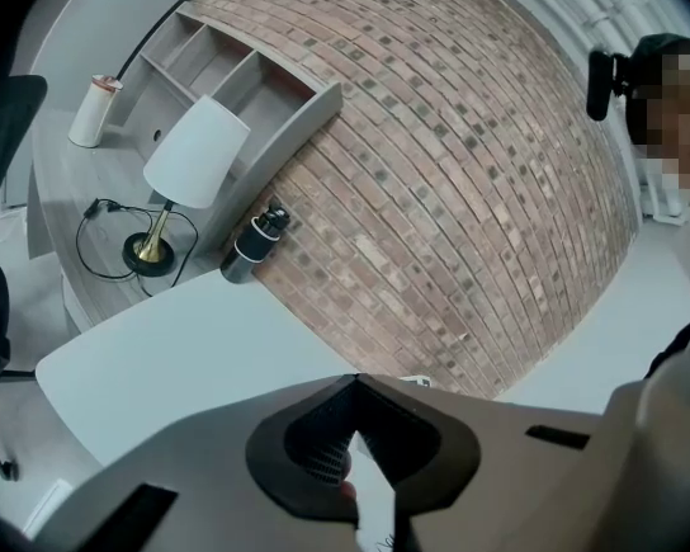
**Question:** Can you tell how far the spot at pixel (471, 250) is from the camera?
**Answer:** Around 0.545 meters

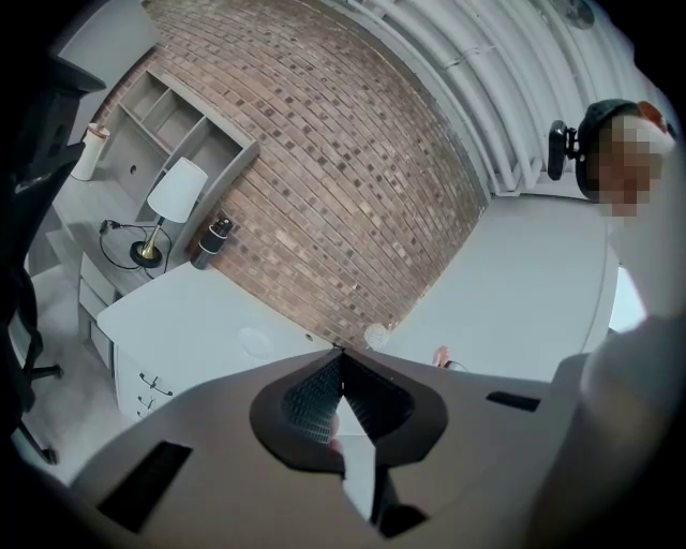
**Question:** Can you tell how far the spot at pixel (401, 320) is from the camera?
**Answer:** Around 1.184 meters

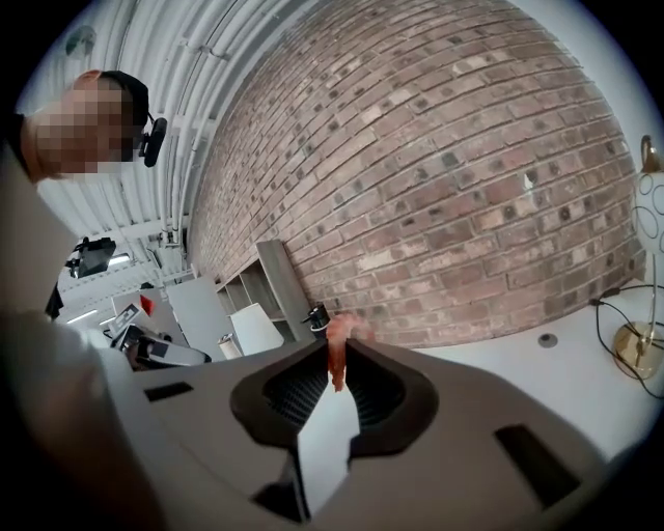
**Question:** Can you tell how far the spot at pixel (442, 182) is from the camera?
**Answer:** Around 0.319 meters

